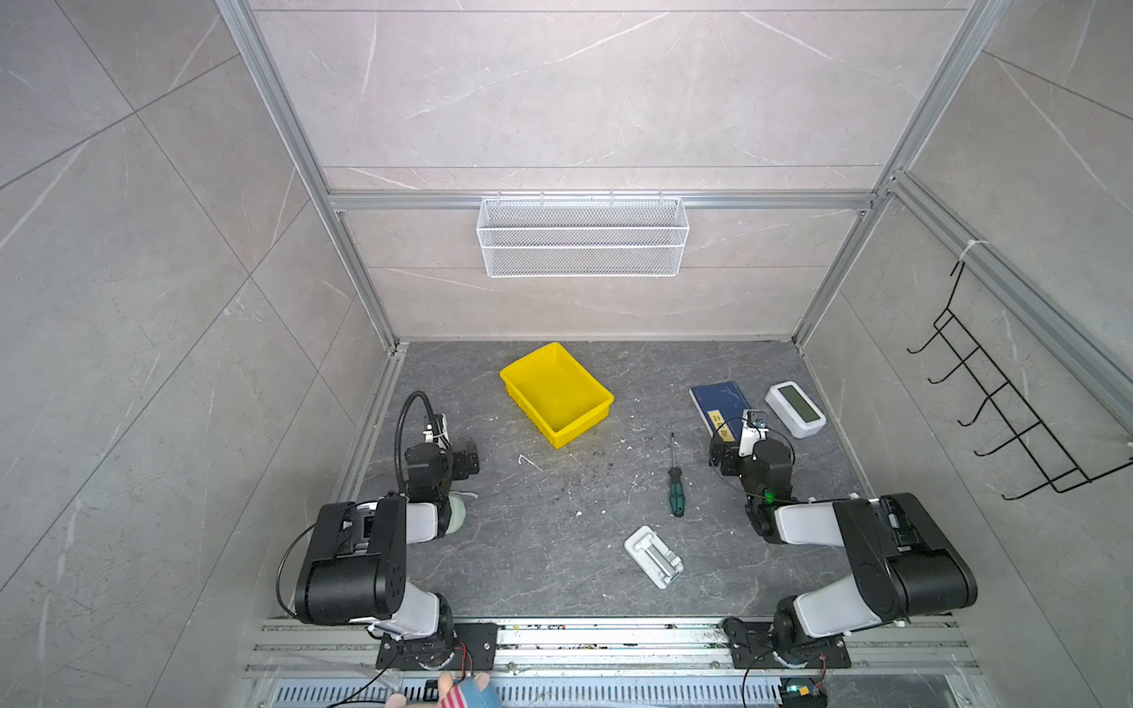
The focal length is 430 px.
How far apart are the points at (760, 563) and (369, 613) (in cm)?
71.2
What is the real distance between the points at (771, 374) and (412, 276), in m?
0.985
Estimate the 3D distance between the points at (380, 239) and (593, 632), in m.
0.968
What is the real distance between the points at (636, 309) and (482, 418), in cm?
51.4
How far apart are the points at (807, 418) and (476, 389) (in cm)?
81.8
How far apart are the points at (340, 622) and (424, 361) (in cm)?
81.1
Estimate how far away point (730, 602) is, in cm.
80.1
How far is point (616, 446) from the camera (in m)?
1.013
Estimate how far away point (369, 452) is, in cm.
101.4
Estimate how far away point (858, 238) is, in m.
1.001
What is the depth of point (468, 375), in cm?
115.9
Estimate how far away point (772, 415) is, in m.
1.068
